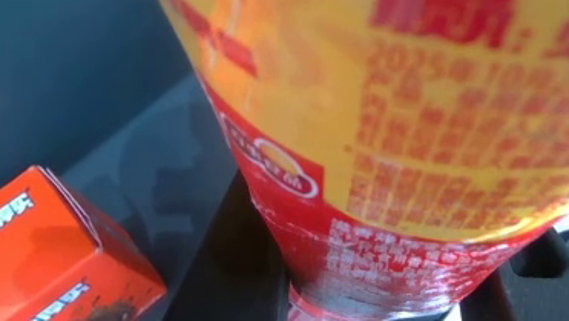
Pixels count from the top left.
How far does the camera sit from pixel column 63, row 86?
About 307 mm.
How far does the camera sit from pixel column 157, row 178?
About 266 mm.
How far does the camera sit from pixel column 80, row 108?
About 303 mm.
